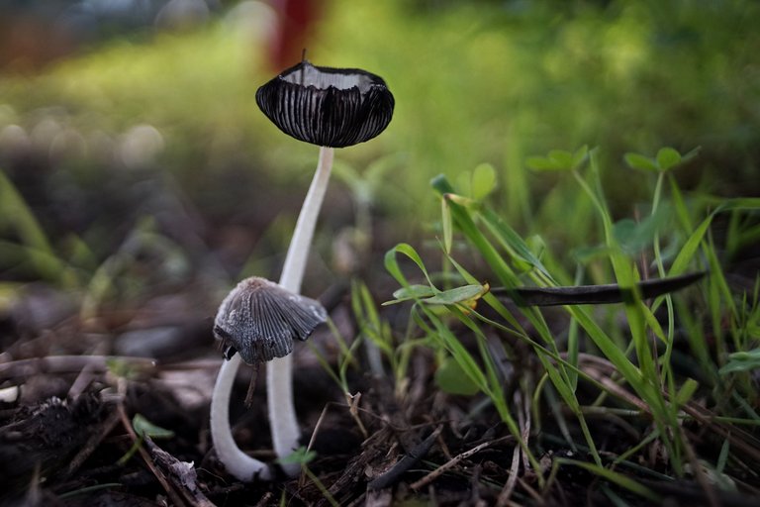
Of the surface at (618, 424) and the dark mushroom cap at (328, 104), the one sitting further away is the surface at (618, 424).
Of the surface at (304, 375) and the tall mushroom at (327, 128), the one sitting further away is the surface at (304, 375).
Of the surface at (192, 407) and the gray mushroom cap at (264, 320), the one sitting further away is the surface at (192, 407).
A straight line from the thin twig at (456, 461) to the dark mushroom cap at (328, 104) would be 8 centimetres long.
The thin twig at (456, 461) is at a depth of 17 centimetres.
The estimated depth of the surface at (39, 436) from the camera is 17 centimetres.
